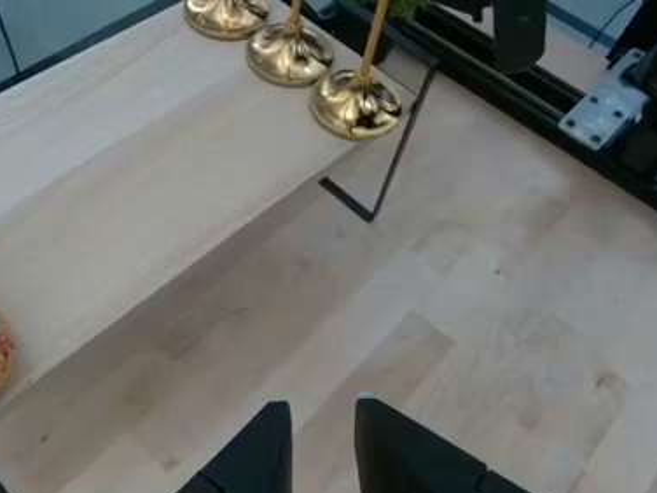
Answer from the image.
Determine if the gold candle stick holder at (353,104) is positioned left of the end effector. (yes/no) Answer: no
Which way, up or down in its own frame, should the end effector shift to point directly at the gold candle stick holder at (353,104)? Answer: Shift up.
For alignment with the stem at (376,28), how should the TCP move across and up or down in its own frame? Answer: Move 6.4 centimeters right and 11.2 centimeters up.
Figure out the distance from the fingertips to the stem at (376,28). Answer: The gap is 36.1 centimeters.
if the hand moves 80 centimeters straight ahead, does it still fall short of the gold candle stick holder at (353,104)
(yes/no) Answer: no
